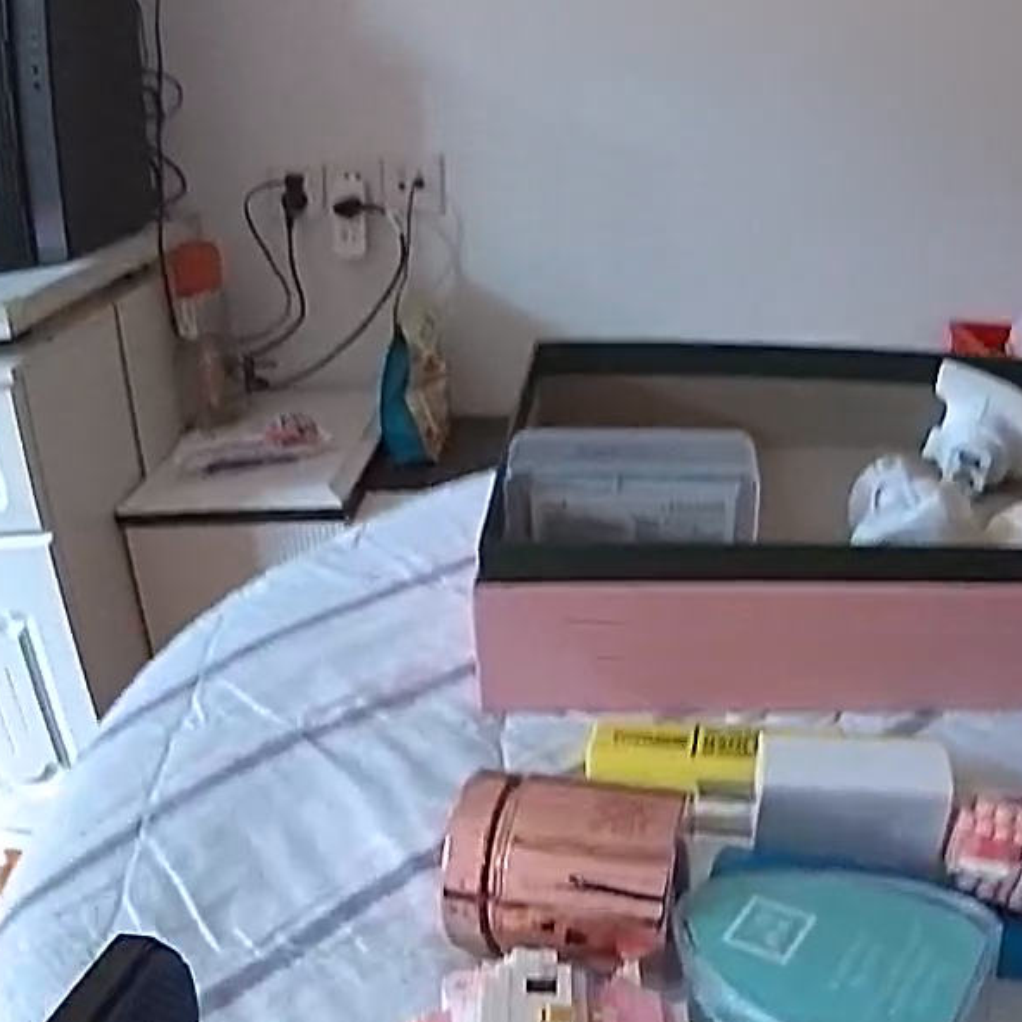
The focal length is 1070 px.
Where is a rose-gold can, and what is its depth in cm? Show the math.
Position in the image: (570, 869)
Edge pixels: (442, 858), (679, 880)
Apparent size = √((679 - 442)² + (880 - 858)²) = 238 px
Real size ≈ 5.3 cm
Distance from the camera = focal length × real size / apparent size = 1070 × 5.3 / 238 = 23.8 cm
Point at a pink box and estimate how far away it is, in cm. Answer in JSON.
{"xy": [801, 618], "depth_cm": 32.3}
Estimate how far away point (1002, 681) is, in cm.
33.4
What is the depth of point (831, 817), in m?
0.256
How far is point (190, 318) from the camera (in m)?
1.299
